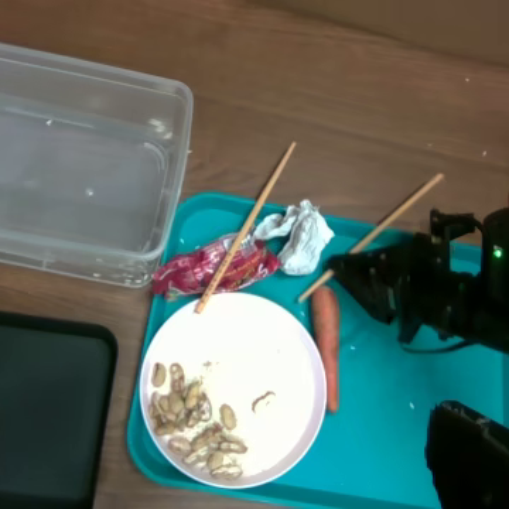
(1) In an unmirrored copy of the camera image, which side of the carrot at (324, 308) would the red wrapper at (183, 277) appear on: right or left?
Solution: left
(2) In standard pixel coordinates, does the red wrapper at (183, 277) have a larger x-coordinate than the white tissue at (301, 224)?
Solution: no
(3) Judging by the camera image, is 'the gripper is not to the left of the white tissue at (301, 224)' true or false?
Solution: false
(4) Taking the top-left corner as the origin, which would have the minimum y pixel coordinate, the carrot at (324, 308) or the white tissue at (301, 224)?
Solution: the white tissue
